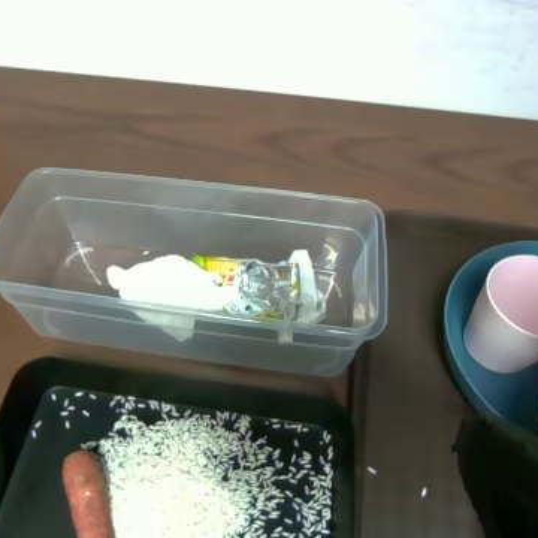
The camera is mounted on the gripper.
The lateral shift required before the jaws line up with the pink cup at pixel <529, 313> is 0.23 m right.
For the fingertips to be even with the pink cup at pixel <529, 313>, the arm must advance 0.25 m.
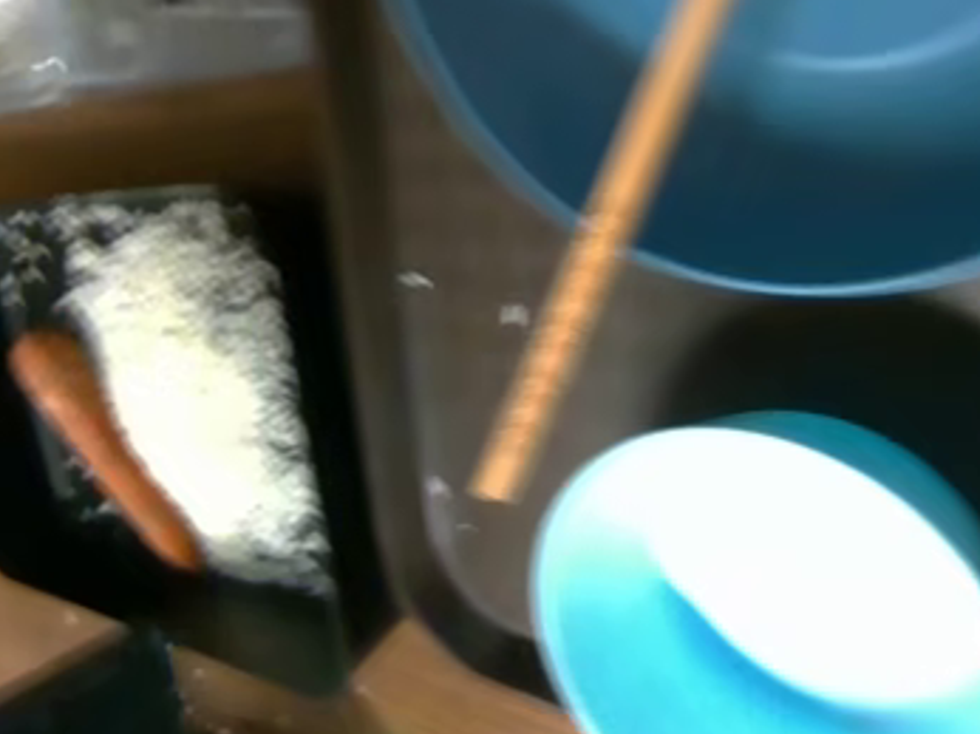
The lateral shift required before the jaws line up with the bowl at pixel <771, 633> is 0.05 m right.
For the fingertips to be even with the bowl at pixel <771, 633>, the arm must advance 0.14 m.
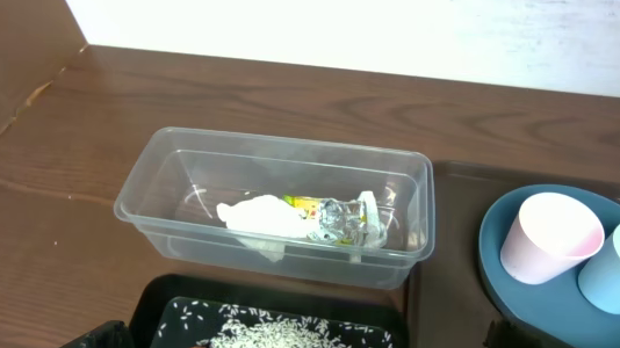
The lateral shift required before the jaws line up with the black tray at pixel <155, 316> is 0.16 m left.
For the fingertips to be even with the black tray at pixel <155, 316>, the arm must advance 0.23 m.
